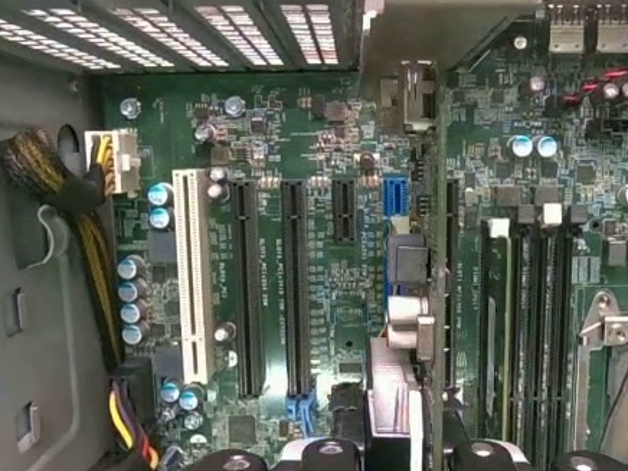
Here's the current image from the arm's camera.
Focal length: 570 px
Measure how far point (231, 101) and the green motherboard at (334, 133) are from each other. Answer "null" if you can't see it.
about 0.043 meters

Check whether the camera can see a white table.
no

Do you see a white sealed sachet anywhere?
no

